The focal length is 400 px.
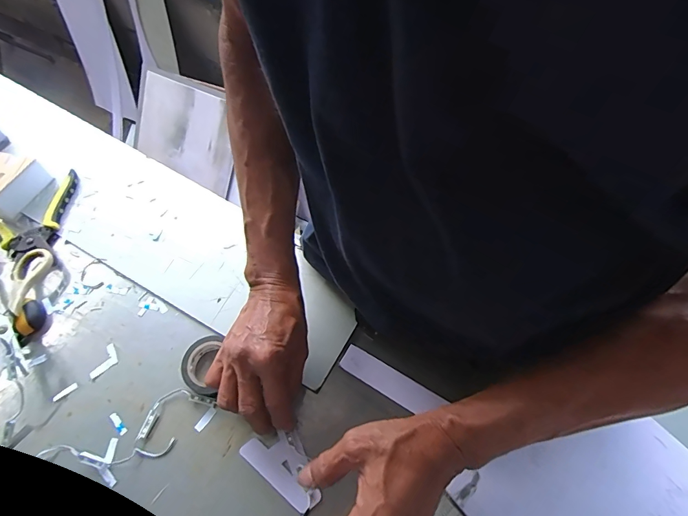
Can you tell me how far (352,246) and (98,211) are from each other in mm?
409

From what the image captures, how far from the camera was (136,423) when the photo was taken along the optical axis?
0.391 meters

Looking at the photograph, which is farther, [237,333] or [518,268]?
[237,333]

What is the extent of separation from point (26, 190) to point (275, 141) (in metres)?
0.406

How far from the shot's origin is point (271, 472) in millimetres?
375

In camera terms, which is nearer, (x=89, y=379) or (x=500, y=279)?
(x=500, y=279)

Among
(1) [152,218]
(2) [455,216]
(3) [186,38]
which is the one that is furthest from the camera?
(3) [186,38]

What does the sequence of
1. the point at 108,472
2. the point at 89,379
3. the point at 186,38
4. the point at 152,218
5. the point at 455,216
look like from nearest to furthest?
1. the point at 455,216
2. the point at 108,472
3. the point at 89,379
4. the point at 152,218
5. the point at 186,38

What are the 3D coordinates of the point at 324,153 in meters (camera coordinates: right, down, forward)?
(-0.014, -0.071, 0.270)

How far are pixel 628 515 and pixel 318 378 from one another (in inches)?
11.44

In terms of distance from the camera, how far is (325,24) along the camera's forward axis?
201mm

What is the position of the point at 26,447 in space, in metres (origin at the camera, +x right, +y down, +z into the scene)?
(-0.316, 0.189, 0.373)

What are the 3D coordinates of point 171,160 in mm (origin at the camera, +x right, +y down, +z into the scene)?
(-667, -379, 1489)

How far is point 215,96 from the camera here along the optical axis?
1397 mm

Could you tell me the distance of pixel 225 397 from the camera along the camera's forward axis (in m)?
0.356

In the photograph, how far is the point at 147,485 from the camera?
36.5 cm

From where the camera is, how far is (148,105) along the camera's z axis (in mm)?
1447

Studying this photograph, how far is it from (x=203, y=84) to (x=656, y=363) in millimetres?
1471

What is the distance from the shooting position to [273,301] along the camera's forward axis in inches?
14.78

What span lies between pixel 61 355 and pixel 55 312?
0.189ft

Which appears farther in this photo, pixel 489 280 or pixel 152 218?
pixel 152 218

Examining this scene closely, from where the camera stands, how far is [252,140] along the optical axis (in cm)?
36.7

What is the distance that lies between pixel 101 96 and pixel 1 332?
171.7 centimetres
